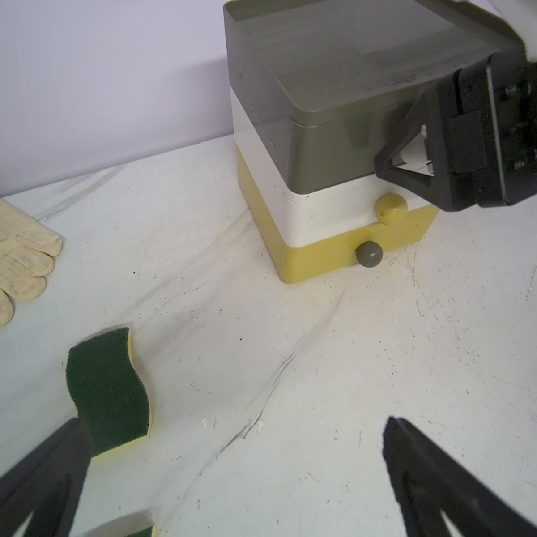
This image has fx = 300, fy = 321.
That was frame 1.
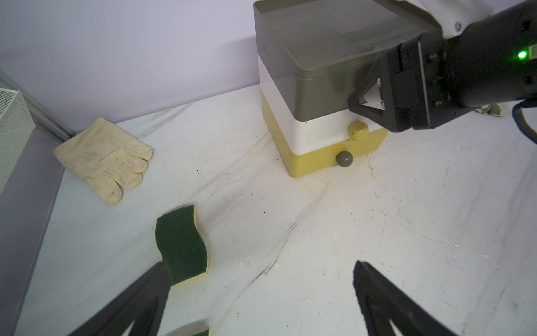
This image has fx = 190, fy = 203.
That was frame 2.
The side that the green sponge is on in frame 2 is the left.
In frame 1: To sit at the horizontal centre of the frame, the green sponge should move right.
